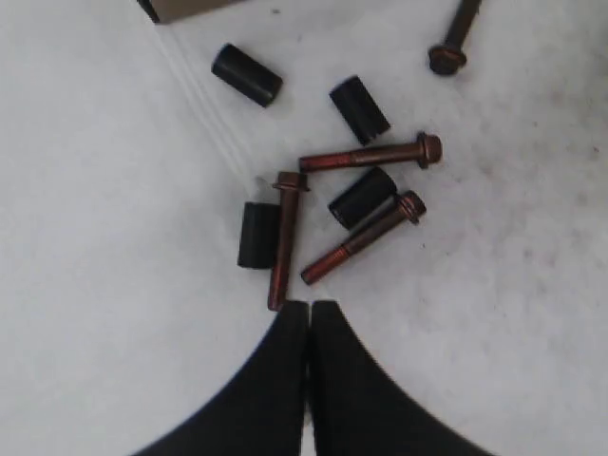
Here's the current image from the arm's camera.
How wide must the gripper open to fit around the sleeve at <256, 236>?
0.019 m

